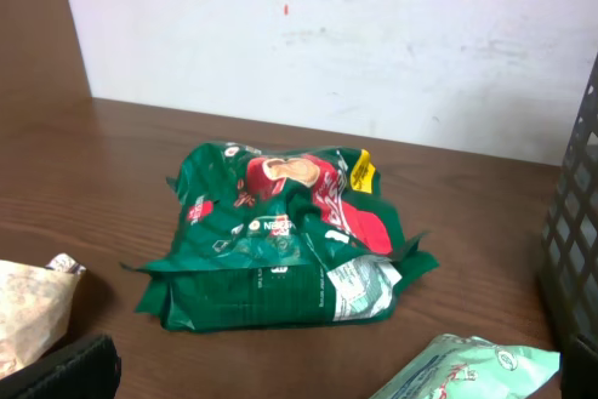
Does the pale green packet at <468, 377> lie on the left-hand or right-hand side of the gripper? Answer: Right
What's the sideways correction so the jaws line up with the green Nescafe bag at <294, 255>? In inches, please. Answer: Left 0.4 inches
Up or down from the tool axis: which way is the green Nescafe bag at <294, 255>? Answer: Down
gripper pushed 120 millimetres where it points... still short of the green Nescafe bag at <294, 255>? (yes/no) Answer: Yes
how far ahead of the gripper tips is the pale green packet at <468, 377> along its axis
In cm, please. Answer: 8.4 centimetres
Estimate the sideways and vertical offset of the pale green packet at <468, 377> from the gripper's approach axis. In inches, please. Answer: Right 3.5 inches, then down 4.0 inches
